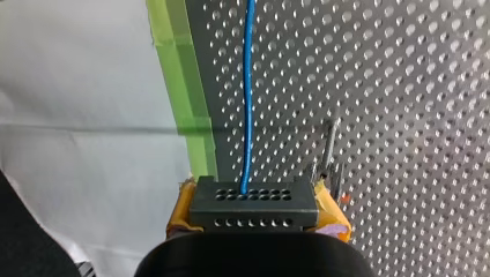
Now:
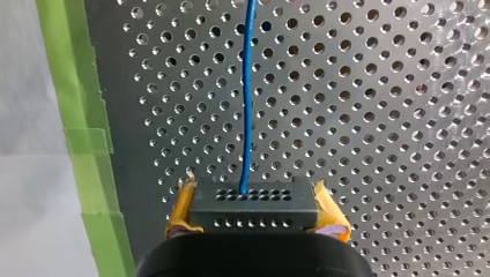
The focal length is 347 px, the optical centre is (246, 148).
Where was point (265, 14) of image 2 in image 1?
hidden
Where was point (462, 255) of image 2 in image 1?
out of view
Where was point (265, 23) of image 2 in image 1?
hidden
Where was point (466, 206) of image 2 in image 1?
out of view
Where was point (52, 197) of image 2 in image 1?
out of view
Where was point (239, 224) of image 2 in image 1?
moved
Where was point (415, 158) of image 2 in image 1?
out of view
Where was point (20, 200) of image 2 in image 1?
out of view
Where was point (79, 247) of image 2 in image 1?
out of view
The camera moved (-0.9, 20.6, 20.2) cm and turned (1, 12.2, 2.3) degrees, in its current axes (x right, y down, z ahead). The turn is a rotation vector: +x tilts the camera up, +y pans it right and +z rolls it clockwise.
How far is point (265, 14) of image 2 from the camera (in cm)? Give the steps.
In image 1: hidden, so can't triangulate
Depth ≈ 26.9 cm
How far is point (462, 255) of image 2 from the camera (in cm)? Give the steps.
In image 1: out of view, so can't triangulate
Depth ≈ 34.0 cm
